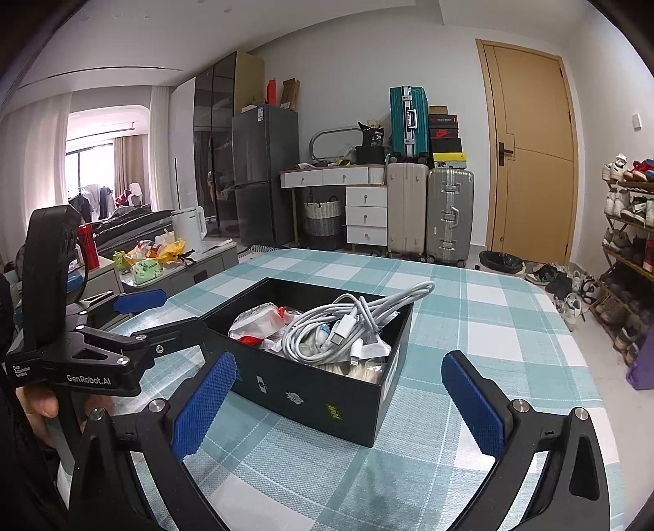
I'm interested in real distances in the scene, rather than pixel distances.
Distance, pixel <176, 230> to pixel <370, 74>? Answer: ~7 feet
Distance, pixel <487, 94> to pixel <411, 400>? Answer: ~8 feet
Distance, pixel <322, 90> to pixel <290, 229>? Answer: ~5 feet
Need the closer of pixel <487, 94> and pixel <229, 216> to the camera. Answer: pixel <487, 94>
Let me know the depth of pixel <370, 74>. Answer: ~6 feet
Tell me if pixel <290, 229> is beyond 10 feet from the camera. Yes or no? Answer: no
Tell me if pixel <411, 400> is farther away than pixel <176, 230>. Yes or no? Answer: no
